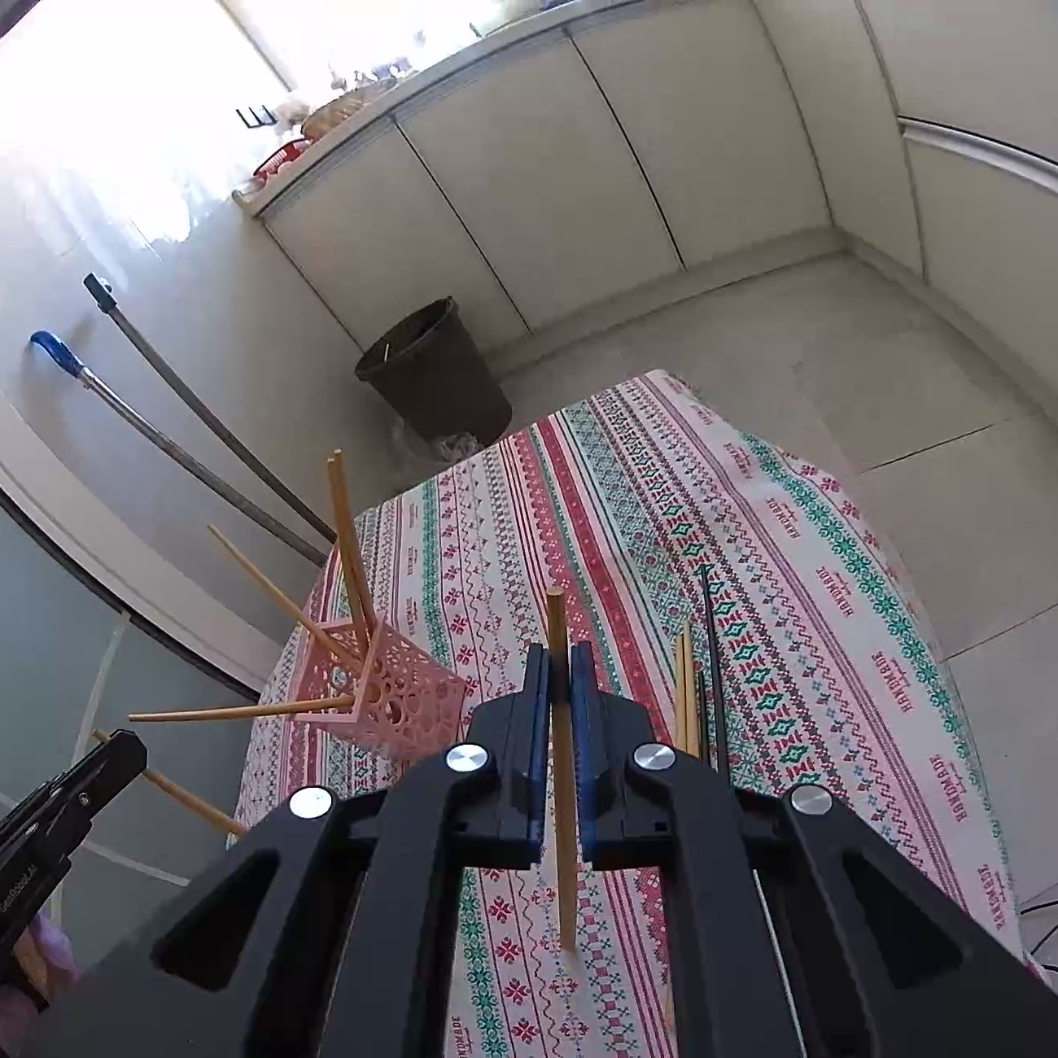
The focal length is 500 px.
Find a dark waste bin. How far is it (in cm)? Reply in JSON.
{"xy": [426, 365], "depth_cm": 91.2}
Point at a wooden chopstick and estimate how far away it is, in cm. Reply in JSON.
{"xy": [317, 703], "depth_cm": 29.7}
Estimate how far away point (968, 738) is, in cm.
19.2
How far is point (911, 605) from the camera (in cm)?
26.0
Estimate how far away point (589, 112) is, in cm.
74.6
